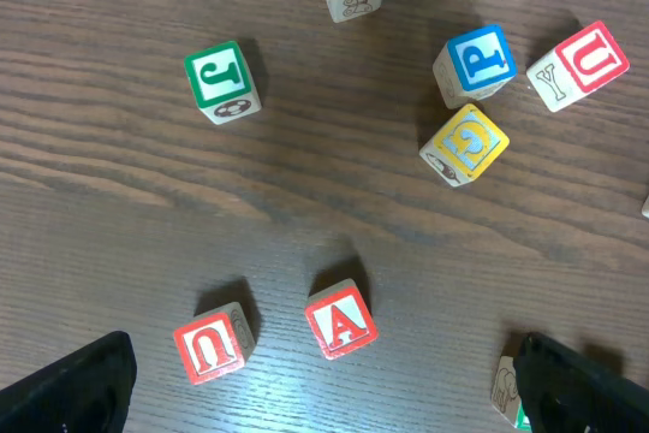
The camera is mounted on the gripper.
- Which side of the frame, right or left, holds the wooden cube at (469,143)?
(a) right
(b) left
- a
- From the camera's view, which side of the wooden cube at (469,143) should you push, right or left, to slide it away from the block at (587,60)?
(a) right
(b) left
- a
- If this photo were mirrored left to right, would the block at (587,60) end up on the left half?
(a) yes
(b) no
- a
